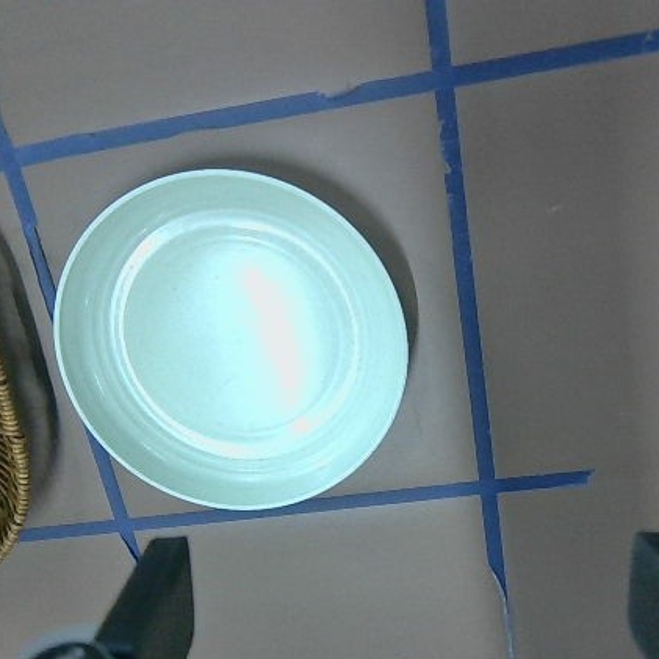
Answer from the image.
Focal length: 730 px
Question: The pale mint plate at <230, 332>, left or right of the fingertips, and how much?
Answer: left: 8.9 cm

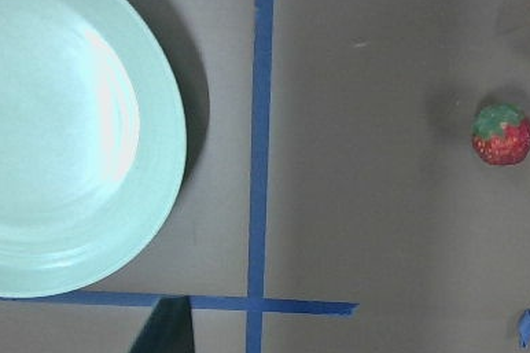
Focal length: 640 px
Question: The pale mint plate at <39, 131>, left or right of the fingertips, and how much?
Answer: left: 17.5 cm

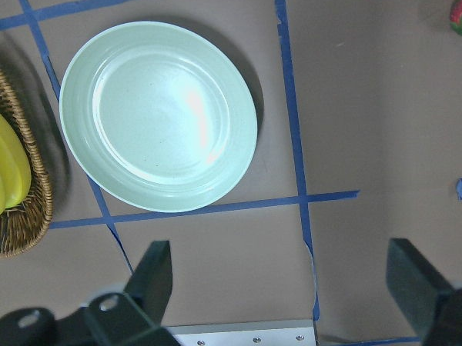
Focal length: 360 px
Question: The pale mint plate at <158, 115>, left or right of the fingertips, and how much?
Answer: left: 11.3 cm

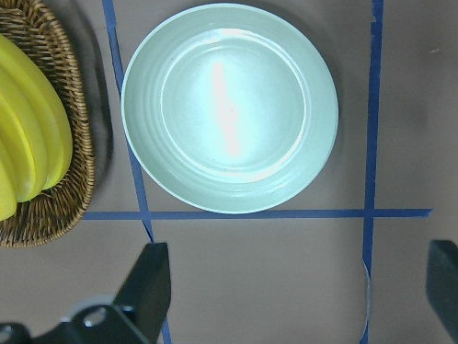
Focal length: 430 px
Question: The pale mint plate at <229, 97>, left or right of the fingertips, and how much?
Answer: left: 5.1 cm

